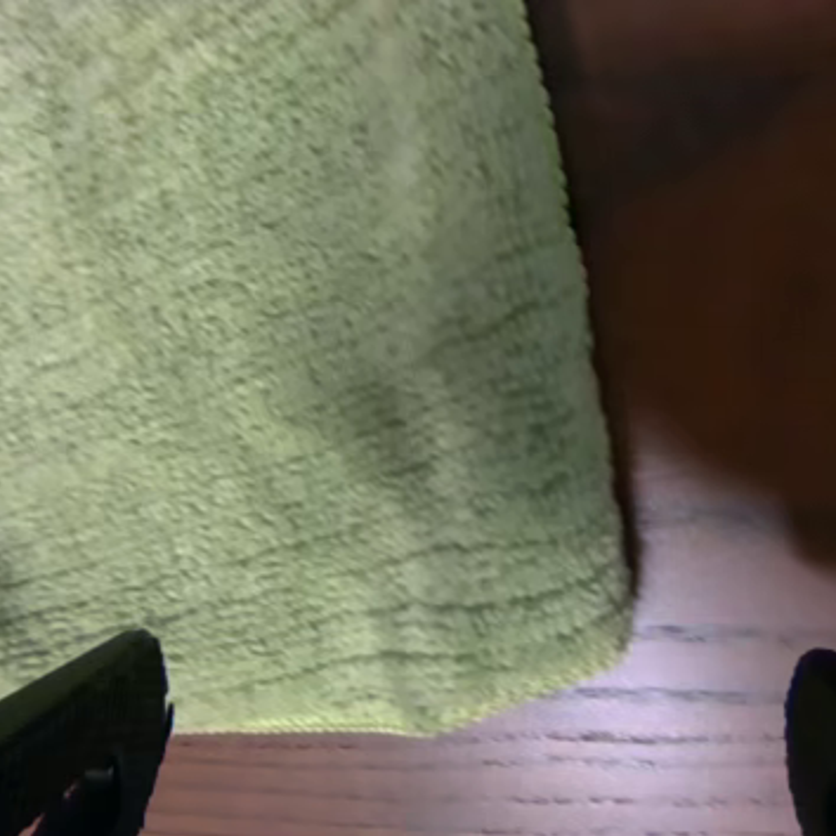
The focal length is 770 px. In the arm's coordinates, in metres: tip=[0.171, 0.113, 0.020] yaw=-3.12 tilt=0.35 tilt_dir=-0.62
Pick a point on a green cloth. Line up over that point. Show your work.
Green cloth: pixel (159, 345)
Spot straight below the gripper: (524, 607)
Gap right in the image ≈ -0.067 m
Gap up in the image ≈ 0.038 m
Image right, in the arm's axes = (cos(yaw), sin(yaw)) = (cos(-3.12), sin(-3.12)) = (-1.000, -0.022)
Image up, in the arm's axes = (-sin(yaw), cos(yaw)) = (0.022, -1.000)
Move = gap right × image right + gap up × image up = -0.067 × (-1.000, -0.022) + 0.038 × (0.022, -1.000) = (0.068, -0.037) m
Target = tip + move = (0.171, 0.113) + (0.068, -0.037) = (0.239, 0.076) m
Distance to move = √(0.068² + (-0.037)²) = 0.077 m
Lined up already (within 0.02 m)? 0.077 ≥ 0.02, so no
